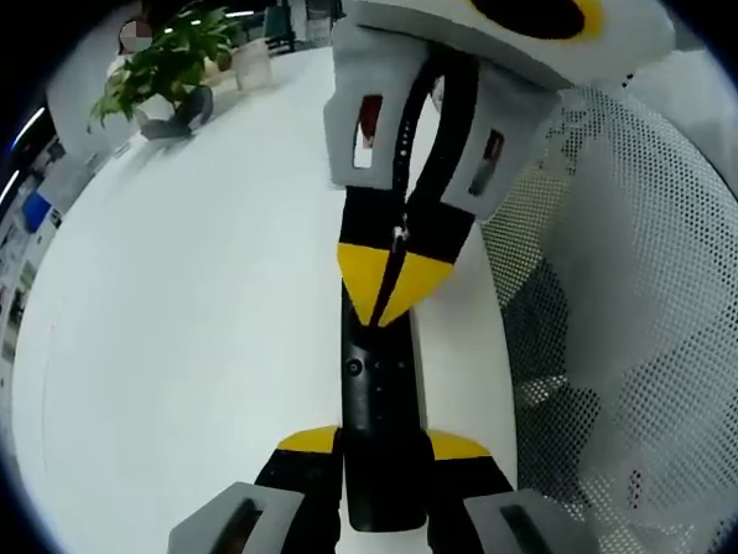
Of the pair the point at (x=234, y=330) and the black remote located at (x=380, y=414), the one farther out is the point at (x=234, y=330).
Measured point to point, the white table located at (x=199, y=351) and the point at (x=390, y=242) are 15.7 centimetres apart.
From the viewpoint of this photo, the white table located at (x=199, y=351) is 15.8 centimetres away.
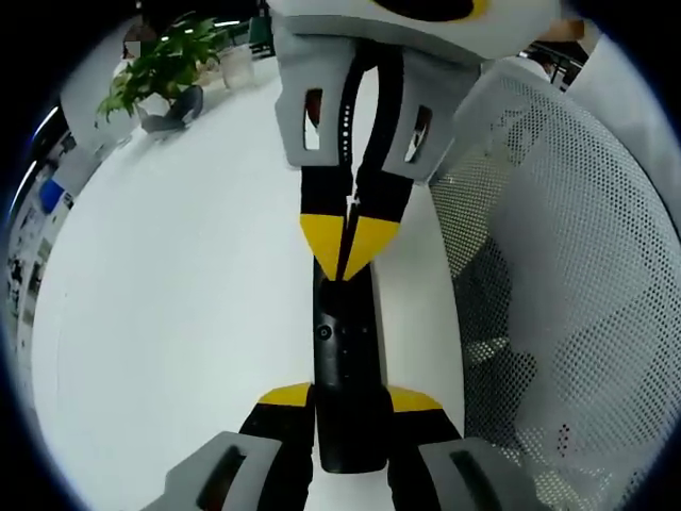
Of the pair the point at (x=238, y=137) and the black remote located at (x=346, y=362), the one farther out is the point at (x=238, y=137).
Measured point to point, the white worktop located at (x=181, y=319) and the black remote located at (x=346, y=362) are 14.4 centimetres apart.
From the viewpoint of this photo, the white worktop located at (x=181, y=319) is 14.9 centimetres away.
